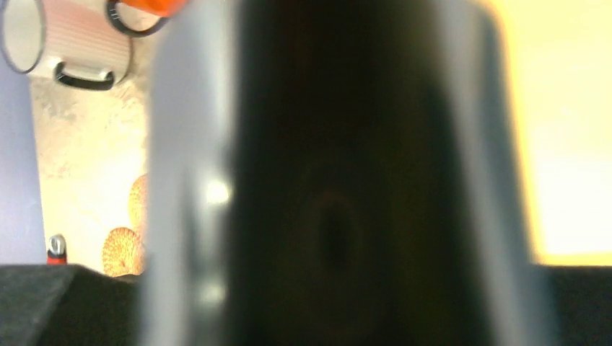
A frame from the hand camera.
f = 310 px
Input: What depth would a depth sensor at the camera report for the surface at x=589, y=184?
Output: 207 millimeters
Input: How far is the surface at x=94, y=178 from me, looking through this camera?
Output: 451 millimeters
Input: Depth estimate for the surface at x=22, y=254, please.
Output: 539 millimeters
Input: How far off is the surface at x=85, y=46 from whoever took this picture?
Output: 339 millimeters
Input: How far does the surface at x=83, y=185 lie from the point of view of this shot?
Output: 464 millimeters
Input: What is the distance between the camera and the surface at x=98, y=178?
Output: 446 millimeters
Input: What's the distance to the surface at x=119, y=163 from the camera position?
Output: 422 millimeters
